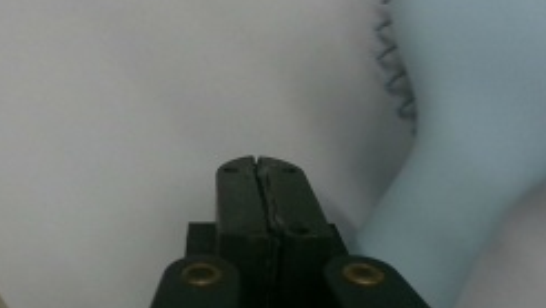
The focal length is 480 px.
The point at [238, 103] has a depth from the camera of 12.8 centimetres.
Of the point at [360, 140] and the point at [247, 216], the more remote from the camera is the point at [360, 140].
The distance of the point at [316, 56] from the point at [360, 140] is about 2.6 centimetres.
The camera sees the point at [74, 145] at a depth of 12.0 centimetres.
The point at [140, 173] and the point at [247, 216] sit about 5.1 centimetres from each other.
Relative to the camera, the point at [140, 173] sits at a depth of 12.0 centimetres.
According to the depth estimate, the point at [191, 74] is 12.9 centimetres from the camera.
